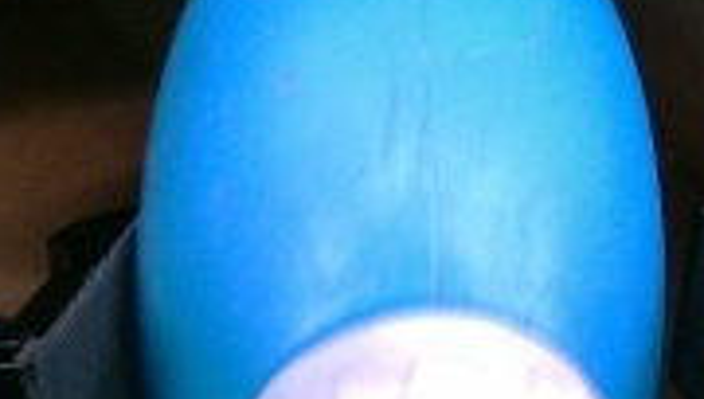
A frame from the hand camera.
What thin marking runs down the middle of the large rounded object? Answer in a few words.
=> A faint vertical line
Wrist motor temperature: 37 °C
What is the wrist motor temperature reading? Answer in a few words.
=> 37 °C
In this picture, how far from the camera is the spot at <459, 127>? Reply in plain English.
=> The spot at <459, 127> has a depth from the camera of 77 millimeters.
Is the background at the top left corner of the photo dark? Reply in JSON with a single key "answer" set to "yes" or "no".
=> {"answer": "yes"}
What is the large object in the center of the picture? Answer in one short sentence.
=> It is a smooth, rounded blue object that looks like a plastic bottle.
